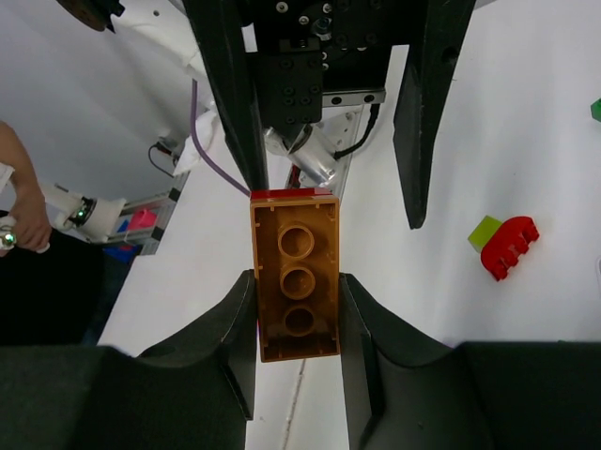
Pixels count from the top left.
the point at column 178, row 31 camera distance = 43.6 centimeters.
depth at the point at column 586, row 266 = 32.3 centimeters.
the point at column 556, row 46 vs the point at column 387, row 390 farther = The point at column 556, row 46.
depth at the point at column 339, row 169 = 58.5 centimeters.
